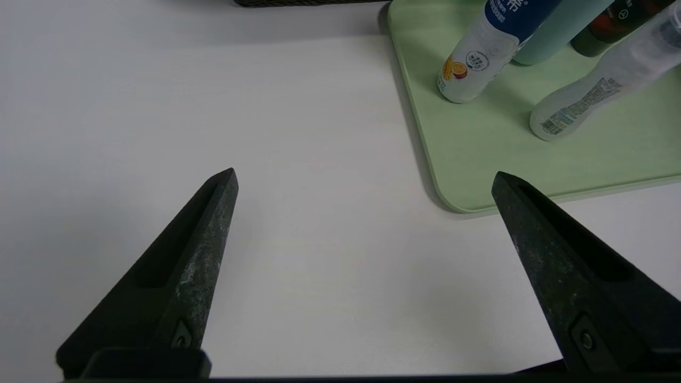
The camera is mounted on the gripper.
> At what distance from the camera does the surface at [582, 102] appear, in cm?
It's roughly 31.7 centimetres from the lens.
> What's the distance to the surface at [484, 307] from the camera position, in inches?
About 12.2 inches.
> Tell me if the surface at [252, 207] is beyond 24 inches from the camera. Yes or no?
no
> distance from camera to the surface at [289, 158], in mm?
329 millimetres or so.
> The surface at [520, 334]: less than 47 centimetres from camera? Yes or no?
yes
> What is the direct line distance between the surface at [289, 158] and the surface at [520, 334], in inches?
Looks like 10.5 inches.
